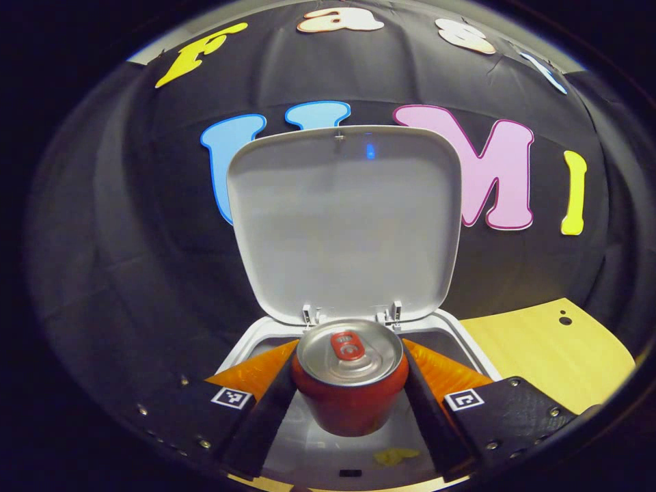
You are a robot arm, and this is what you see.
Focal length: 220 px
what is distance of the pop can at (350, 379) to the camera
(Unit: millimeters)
Looks like 86 millimeters.

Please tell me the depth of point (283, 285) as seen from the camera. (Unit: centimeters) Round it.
About 19 centimeters from the camera.

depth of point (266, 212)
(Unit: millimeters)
Its depth is about 169 millimeters.

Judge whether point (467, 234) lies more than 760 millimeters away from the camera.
no

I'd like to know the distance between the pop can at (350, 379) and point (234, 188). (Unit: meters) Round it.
I'd say 0.17 meters.

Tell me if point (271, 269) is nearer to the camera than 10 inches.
yes

